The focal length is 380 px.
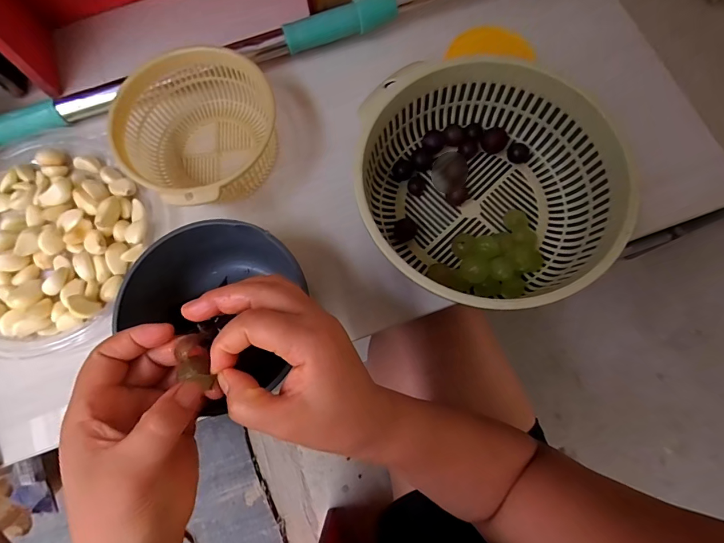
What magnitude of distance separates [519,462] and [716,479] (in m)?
0.893

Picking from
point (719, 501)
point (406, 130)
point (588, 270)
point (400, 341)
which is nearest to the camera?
point (588, 270)

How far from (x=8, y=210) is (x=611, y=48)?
73.5cm

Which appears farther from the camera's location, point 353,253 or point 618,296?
point 618,296

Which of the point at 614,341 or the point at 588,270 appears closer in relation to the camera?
the point at 588,270

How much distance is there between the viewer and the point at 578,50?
544 mm

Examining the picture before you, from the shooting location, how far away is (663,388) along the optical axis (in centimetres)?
86.9

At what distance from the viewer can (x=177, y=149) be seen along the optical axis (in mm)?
415

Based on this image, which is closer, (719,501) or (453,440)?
(453,440)

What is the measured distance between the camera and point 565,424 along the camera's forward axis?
0.875 m

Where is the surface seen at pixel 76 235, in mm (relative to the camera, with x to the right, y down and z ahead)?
(-286, -36, 376)

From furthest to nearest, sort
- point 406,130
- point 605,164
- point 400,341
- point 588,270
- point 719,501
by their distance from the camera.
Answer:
point 719,501 > point 400,341 > point 406,130 > point 605,164 > point 588,270

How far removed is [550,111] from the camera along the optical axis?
36.3 cm

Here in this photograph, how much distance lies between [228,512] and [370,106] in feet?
2.732

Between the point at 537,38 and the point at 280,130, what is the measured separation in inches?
17.10

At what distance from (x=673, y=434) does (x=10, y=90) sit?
130.6cm

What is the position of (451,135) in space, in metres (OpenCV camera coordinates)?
(0.090, -0.136, 0.386)

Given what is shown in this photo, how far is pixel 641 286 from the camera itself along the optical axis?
101.3 cm

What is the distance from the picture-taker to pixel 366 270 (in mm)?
367

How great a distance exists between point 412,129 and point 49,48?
439mm

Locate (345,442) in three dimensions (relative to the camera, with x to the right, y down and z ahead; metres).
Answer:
(-0.010, 0.104, 0.226)

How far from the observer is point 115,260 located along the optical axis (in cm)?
37.1

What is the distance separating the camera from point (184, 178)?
405mm
